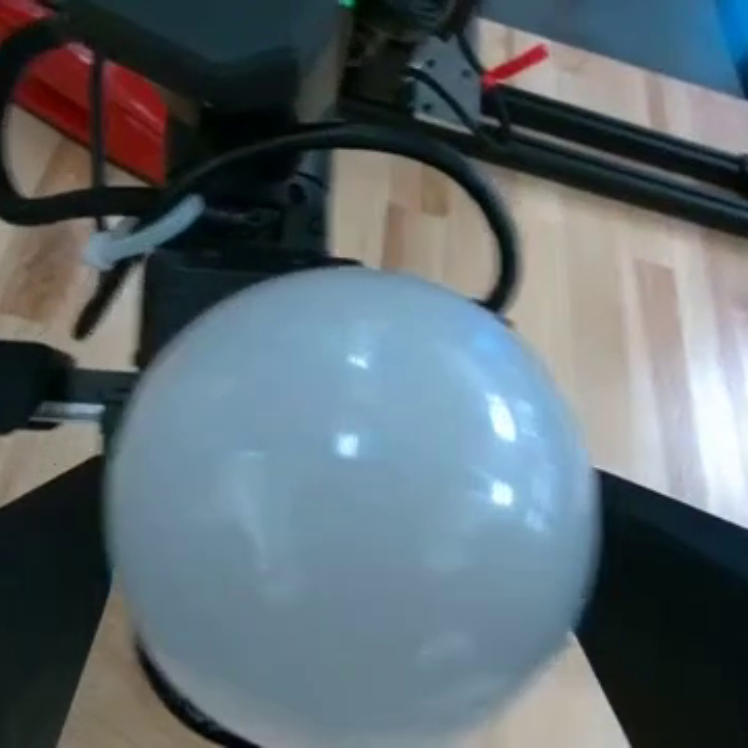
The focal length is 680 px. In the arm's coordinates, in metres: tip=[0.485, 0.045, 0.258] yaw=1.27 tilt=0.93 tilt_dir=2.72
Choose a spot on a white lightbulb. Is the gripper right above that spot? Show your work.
White lightbulb: at (352, 489)
Where the gripper would land: (352, 482)
Error right in the picture ≈ -0.008 m
Error up in the picture ≈ -0.014 m
Picture right, in the arm's axes = (cos(yaw), sin(yaw)) = (cos(1.27), sin(1.27)) = (0.296, 0.955)
Picture up, in the arm's axes = (-sin(yaw), cos(yaw)) = (-0.955, 0.296)
Move = error right × picture right + error up × picture up = -0.008 × (0.296, 0.955) + (-0.014) × (-0.955, 0.296) = (0.011, -0.012) m
Target = tip + move = (0.485, 0.045) + (0.011, -0.012) = (0.496, 0.033) m
Distance to move = √(0.011² + (-0.012)²) = 0.016 m
Lined up (within 0.02 m)? 0.016 < 0.02, so yes
